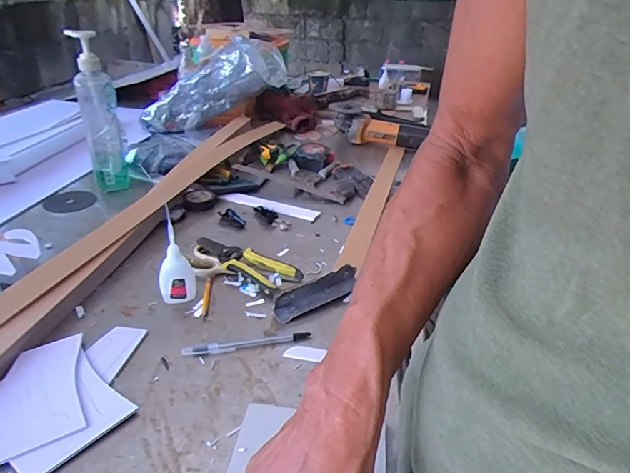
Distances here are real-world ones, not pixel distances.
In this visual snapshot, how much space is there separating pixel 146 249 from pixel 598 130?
0.65 metres

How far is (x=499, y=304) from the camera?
235mm

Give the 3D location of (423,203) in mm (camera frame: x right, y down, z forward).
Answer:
(81, -24, 336)

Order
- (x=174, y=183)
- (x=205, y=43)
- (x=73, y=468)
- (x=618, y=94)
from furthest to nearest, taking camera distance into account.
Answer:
(x=205, y=43)
(x=174, y=183)
(x=73, y=468)
(x=618, y=94)

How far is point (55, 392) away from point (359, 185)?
65.2 centimetres

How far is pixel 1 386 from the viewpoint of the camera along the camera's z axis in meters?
0.46

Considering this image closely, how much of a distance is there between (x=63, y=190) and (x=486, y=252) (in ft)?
2.79

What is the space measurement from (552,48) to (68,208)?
83.1cm

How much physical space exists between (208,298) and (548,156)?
484mm

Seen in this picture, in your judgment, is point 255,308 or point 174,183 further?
point 174,183

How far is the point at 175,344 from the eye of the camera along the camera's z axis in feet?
1.74

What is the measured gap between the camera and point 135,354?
0.51m

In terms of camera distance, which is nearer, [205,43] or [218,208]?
[218,208]

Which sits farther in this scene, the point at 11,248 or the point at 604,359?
the point at 11,248

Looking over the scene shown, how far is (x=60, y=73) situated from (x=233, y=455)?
7.915ft

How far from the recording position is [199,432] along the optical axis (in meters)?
0.43

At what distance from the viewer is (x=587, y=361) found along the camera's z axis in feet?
0.62

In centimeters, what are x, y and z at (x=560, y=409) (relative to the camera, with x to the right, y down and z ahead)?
(10.6, 7.4, 19.4)

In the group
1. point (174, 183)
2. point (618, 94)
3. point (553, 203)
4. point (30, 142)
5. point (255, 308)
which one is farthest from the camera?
point (30, 142)

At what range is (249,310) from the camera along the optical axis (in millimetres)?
589

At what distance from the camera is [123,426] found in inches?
16.98

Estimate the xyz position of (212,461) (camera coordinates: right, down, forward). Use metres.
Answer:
(-0.092, 0.201, 0.403)

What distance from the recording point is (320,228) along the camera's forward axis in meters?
0.79
